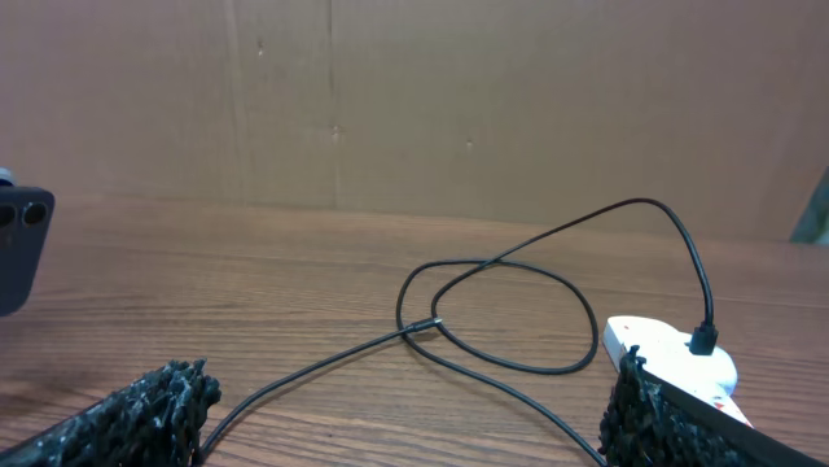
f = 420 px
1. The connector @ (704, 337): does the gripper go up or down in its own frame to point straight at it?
down
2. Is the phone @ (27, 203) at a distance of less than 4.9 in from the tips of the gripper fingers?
No.
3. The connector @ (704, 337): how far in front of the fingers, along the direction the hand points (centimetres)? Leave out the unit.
15.8
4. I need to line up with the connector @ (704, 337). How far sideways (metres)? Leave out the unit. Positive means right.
0.199
